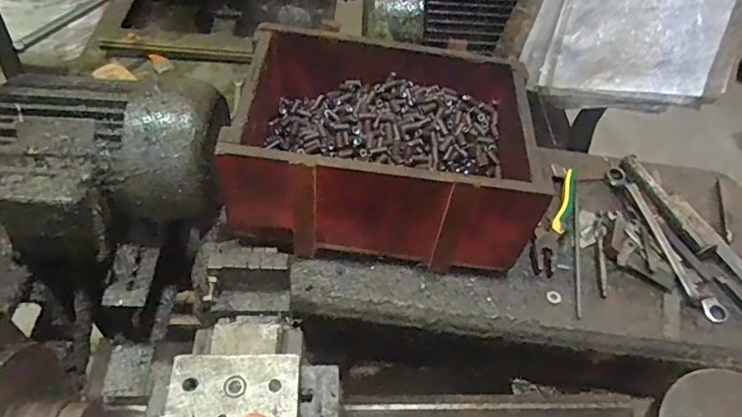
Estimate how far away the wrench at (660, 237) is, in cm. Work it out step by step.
Edges: (611, 167), (721, 323)
True size parallel to the image plane ≈ 25.4 cm
Size in pixels = √((721 - 611)² + (323 - 167)²) = 191 px
Focal length ≈ 530 px
Depth = focal length × true size / size in pixels = 530 × 25.4 / 191 = 70.5 cm
